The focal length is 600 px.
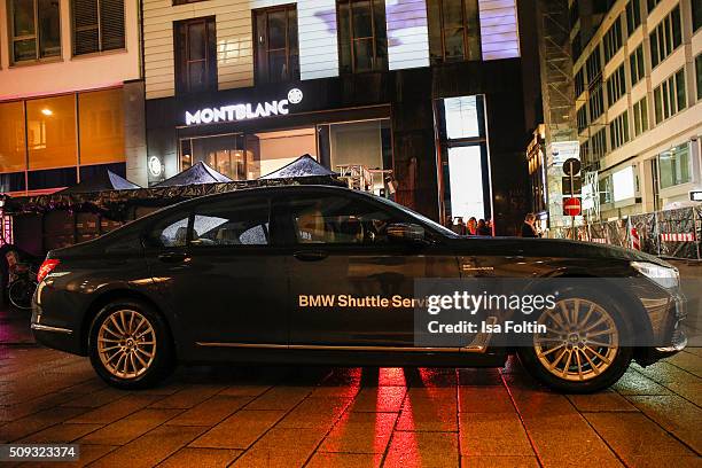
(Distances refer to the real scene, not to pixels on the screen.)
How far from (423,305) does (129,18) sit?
61.2 feet

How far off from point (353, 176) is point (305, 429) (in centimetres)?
881

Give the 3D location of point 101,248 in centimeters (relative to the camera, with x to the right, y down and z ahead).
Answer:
(-219, 13, 529)

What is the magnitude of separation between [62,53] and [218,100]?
6.32 metres

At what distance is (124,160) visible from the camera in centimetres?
1977

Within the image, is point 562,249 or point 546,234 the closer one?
point 562,249

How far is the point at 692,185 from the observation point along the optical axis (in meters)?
35.4

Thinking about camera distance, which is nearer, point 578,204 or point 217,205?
point 217,205

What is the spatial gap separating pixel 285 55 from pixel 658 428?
16629 millimetres

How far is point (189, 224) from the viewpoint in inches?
205

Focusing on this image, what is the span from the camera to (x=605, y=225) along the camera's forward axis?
772 inches

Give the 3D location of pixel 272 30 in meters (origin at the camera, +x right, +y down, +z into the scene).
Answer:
(-2.43, -6.30, 18.70)

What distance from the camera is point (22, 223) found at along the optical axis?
19453 mm

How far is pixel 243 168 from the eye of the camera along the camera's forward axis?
738 inches

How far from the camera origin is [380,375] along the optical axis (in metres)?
5.46

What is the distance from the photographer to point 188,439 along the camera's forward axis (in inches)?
150

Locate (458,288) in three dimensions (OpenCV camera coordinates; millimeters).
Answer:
(804, 408, 4527)

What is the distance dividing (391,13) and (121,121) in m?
9.46

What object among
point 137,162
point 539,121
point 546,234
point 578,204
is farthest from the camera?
point 539,121

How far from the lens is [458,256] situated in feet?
15.0

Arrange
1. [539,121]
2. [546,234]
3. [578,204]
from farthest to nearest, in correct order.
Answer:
[539,121]
[546,234]
[578,204]

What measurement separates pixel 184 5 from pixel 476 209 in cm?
1128

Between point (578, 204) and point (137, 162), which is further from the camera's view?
point (137, 162)
